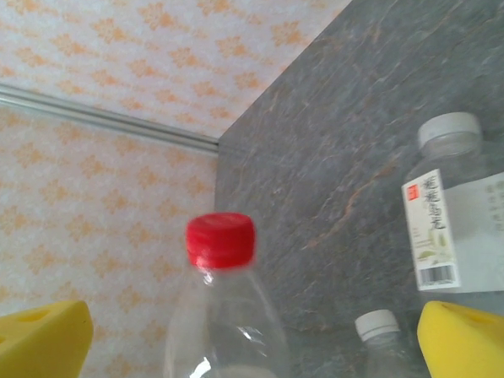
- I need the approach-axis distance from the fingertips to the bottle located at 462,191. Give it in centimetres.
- Estimated 16.5 cm.
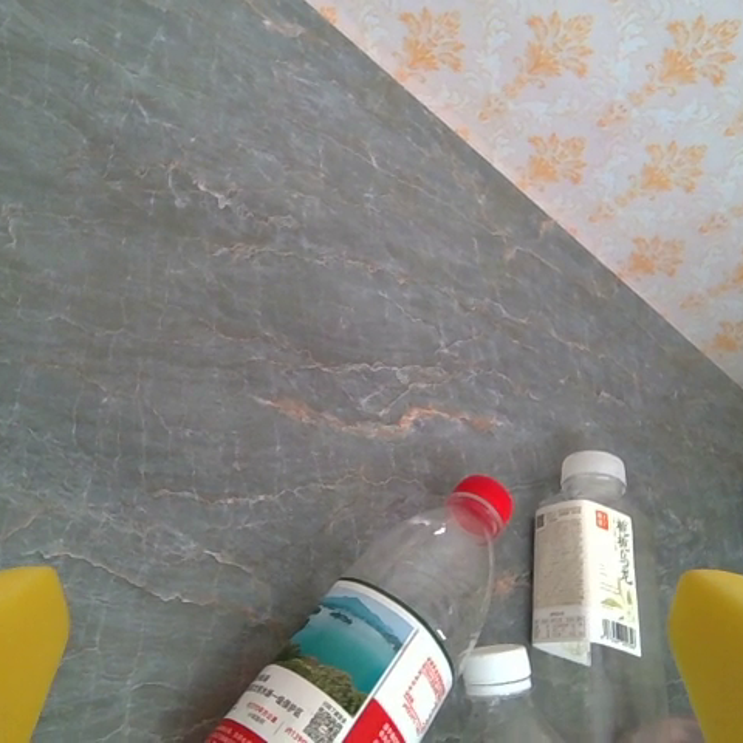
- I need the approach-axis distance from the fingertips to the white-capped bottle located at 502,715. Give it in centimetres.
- Estimated 11.1 cm.
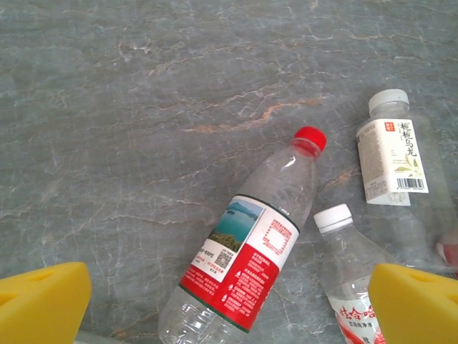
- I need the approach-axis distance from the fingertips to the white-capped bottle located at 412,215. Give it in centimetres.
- Estimated 19.4 cm.
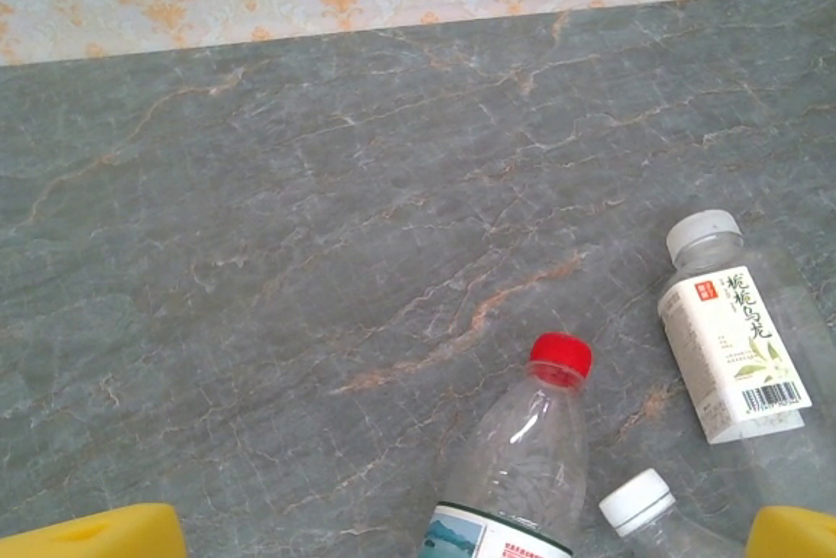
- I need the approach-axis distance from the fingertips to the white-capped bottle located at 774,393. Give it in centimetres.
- Estimated 16.2 cm.
